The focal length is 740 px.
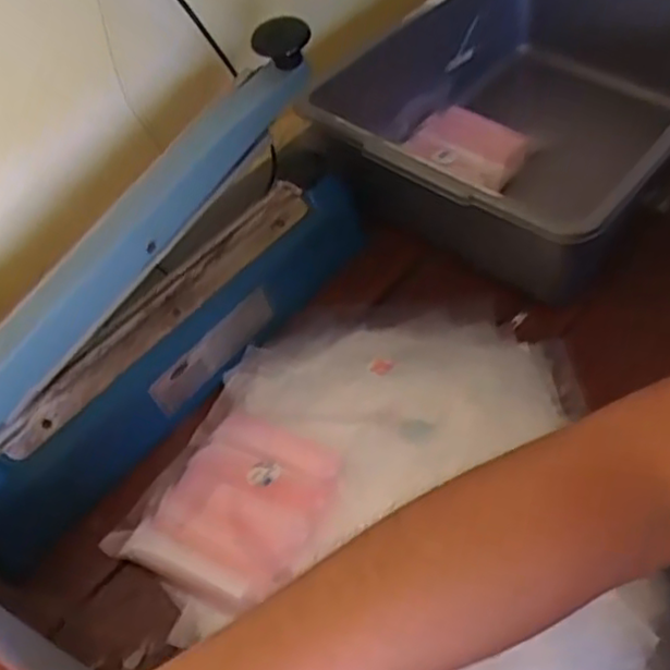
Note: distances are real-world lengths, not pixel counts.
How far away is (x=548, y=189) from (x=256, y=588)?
533mm

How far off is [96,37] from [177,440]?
0.333 m

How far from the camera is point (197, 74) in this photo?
0.701m

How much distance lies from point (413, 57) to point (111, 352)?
0.455 m

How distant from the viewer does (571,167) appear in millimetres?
784

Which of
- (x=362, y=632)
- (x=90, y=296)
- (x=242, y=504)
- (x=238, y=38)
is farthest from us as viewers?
(x=238, y=38)

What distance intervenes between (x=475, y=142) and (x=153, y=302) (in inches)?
14.83

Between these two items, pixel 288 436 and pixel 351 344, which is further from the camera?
pixel 351 344

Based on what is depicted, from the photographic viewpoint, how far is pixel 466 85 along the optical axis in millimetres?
851

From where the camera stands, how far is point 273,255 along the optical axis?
638 millimetres

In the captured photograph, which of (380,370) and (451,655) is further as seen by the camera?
(380,370)

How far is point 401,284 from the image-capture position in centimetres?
67.3

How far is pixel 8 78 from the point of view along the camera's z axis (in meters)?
0.604

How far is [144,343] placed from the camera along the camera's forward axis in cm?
58.3

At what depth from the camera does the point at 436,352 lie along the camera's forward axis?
61.1cm

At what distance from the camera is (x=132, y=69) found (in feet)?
2.211

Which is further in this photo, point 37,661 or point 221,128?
point 221,128

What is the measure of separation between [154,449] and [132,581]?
0.101 metres

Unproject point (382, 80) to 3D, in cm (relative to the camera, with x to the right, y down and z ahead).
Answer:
(5.2, -26.5, 77.2)

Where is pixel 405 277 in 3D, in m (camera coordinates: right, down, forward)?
(0.067, -0.053, 0.676)

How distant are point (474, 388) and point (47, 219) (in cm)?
39.0

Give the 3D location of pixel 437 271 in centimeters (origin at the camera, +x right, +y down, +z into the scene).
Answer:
(9.5, -5.8, 66.9)

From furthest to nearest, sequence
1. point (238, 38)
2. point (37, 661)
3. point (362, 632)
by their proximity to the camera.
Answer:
point (238, 38) → point (37, 661) → point (362, 632)
